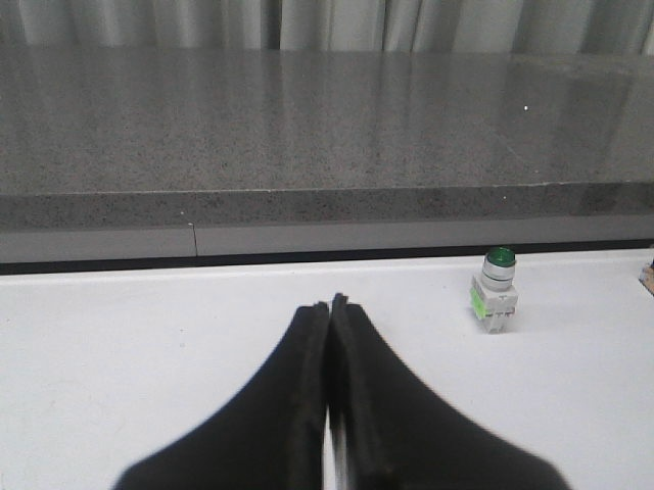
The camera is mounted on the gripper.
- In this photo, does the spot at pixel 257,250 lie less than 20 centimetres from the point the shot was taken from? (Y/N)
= N
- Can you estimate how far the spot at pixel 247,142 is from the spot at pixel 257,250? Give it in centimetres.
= 13.8
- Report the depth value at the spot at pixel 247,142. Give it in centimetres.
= 60.5
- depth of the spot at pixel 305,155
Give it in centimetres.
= 57.7
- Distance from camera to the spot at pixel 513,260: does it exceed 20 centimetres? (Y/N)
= Y
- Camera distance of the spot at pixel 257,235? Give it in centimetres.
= 54.2
